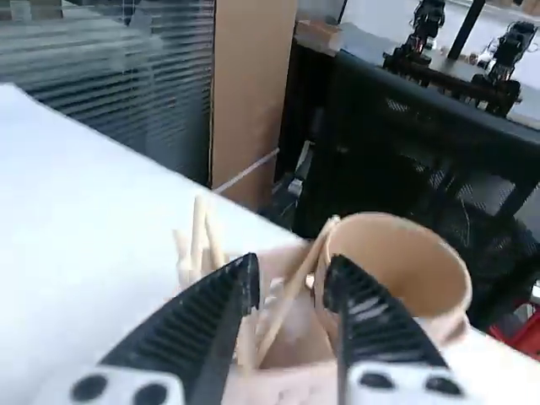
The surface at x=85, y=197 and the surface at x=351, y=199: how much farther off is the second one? Estimated 26 cm.
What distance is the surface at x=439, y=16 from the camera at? Estimated at 102 cm.
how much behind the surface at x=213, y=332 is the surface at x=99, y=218 Approximately 32 cm.
